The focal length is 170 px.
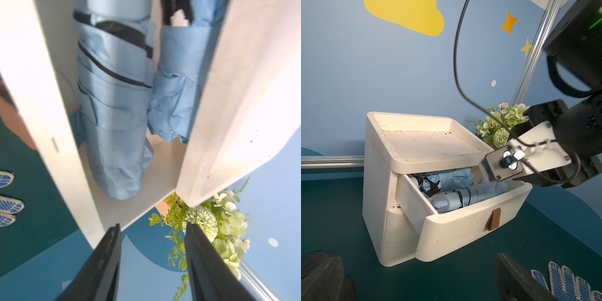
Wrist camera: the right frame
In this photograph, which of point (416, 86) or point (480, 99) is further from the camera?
point (480, 99)

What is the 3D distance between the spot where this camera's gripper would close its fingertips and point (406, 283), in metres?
0.31

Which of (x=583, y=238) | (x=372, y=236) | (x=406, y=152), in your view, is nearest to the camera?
(x=406, y=152)

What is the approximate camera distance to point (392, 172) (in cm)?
24.3

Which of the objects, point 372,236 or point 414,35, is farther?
point 414,35

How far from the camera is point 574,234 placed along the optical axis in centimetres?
65.2

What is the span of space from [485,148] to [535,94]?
19.58 inches

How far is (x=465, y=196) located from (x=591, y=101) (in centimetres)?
18.3

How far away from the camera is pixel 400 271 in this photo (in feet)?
1.07

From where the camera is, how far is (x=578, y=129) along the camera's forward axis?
0.678 feet

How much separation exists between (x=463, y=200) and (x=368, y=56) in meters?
0.46

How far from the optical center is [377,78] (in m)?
0.50

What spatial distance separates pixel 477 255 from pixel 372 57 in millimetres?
581

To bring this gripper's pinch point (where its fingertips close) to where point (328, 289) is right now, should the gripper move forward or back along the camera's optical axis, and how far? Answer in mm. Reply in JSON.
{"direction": "back", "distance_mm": 25}

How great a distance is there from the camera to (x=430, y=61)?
22.60 inches

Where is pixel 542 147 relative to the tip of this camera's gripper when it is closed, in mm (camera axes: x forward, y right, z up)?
(126, 118, 58)

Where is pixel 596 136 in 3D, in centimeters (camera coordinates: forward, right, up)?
(19.7, 13.7, 1.2)

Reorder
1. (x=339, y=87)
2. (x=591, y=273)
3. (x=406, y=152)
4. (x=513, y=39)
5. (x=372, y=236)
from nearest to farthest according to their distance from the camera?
(x=406, y=152) → (x=372, y=236) → (x=339, y=87) → (x=591, y=273) → (x=513, y=39)

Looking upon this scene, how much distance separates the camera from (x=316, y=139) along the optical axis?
0.47 m

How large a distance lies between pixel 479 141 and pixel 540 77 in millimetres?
506

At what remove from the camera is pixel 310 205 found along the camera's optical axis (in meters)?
0.38

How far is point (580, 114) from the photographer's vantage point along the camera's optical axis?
0.681 feet

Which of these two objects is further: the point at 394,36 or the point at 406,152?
the point at 394,36

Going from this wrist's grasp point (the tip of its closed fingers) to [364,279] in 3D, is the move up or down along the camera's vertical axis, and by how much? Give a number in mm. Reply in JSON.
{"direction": "down", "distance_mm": 182}

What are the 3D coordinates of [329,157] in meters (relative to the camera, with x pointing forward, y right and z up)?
(0.489, -0.403, -0.022)

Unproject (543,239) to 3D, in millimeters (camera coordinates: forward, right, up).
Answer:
(563, 269, -256)

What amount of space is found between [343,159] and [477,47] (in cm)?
59.5
